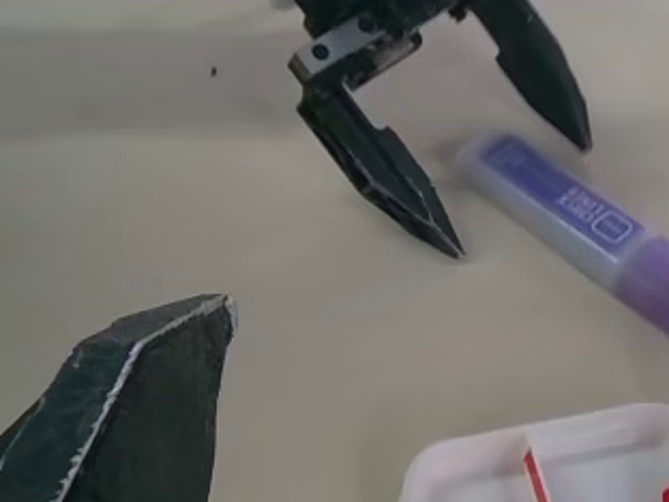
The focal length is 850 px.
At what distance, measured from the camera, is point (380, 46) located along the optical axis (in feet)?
0.906

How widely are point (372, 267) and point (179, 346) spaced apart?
0.203m

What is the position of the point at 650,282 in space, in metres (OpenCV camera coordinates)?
(0.099, 0.010, 0.257)

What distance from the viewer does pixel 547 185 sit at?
0.286 meters

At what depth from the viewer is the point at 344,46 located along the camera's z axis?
0.893ft

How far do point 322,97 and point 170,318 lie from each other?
197 millimetres

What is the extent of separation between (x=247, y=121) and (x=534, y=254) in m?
0.125

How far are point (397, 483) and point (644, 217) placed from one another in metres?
0.131

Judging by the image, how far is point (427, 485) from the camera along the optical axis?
9.20 inches

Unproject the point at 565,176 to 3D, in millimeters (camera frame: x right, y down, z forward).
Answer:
(80, -26, 288)

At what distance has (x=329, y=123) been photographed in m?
0.278

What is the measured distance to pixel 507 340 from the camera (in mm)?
263

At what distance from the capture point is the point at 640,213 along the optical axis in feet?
0.955

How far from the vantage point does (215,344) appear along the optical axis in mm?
97

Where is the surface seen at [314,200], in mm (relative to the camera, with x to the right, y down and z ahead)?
(-7, -18, 309)

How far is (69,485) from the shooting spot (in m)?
0.065
